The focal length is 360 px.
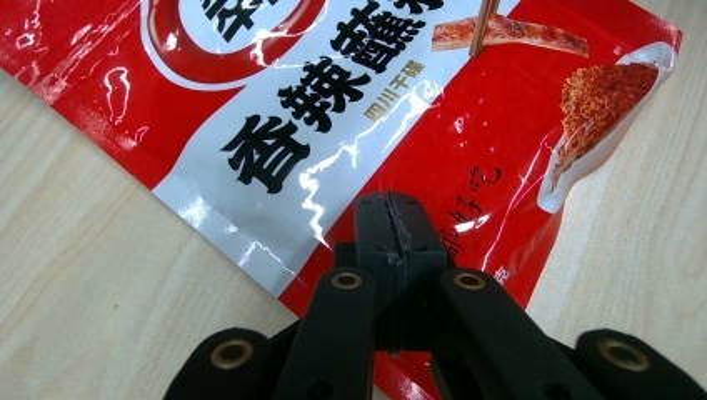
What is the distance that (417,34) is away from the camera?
12.8 centimetres

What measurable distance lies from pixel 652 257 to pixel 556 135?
0.06 metres

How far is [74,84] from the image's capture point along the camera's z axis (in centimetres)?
13.6

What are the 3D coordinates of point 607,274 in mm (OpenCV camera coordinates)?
(87, 25, 123)

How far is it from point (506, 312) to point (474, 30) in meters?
0.10

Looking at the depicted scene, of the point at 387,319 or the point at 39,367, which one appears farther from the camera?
the point at 39,367

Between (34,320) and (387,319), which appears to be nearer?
(387,319)

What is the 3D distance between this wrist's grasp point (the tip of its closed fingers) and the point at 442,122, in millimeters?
38

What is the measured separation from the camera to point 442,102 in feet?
0.39

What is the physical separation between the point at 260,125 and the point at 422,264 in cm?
7.9

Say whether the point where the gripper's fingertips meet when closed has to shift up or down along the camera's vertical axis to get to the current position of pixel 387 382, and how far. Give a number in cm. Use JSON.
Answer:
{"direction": "down", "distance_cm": 4.0}

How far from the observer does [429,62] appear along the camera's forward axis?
0.12m

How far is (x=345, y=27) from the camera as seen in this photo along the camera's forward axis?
0.438ft

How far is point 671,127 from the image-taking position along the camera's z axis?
0.13m

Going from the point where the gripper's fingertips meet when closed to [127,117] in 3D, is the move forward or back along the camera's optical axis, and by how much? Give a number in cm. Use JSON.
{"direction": "forward", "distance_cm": 1.9}

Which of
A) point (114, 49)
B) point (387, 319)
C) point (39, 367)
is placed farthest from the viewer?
point (114, 49)

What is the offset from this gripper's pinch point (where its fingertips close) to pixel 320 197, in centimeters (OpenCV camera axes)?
(-2.0, -0.8, 0.2)

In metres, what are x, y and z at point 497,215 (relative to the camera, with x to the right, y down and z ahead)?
(0.043, 0.005, 0.109)

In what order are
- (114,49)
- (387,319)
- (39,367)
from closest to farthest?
(387,319), (39,367), (114,49)

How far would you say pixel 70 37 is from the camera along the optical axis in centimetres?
13.9

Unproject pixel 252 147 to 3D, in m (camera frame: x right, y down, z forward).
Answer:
(-0.035, -0.018, 0.124)

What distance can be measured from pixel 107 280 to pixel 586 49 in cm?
18.0

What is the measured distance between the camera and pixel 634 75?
12.0 centimetres

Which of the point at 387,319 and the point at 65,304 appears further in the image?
the point at 65,304

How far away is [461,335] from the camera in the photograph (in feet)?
0.20

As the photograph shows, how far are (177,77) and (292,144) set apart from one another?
54mm

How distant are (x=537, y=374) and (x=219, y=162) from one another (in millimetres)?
111
